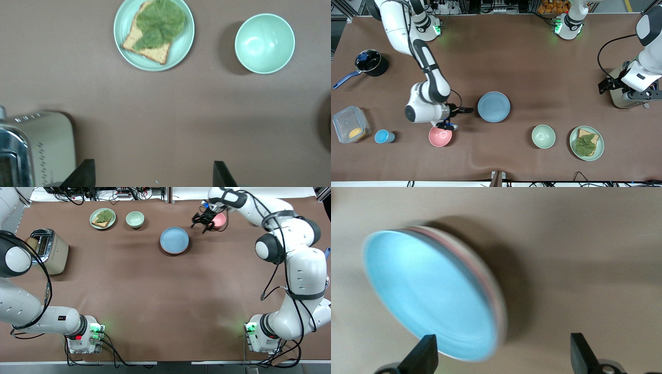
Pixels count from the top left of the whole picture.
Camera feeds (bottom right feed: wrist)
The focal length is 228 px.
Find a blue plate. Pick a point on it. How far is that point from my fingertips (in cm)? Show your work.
Where the fingertips would meet: at (505, 336), depth ~ 16.4 cm
Blue plate: at (427, 294), depth ~ 31.9 cm
Ahead = object depth - fingertip depth = 31.9 - 16.4 = 15.5 cm
Right of the fingertips ~ -12.0 cm
Down from the fingertips ~ -0.2 cm
Total distance = sqrt(ahead**2 + right**2 + down**2) = sqrt(15.5**2 + (-12.0)**2 + (-0.2)**2) = 19.6 cm
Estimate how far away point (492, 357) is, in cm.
35.0
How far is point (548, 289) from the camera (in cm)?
25.2
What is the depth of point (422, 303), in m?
0.331
